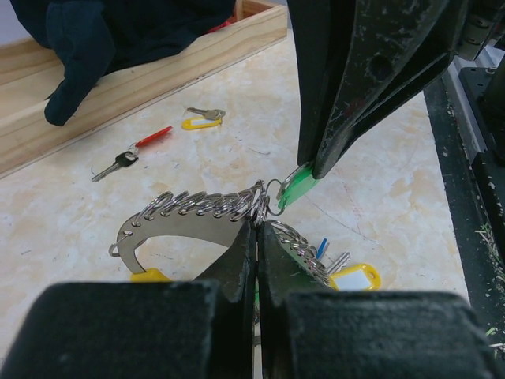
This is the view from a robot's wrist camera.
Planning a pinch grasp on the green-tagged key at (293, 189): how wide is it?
2.2 cm.
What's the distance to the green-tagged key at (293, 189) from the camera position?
15.6 cm.
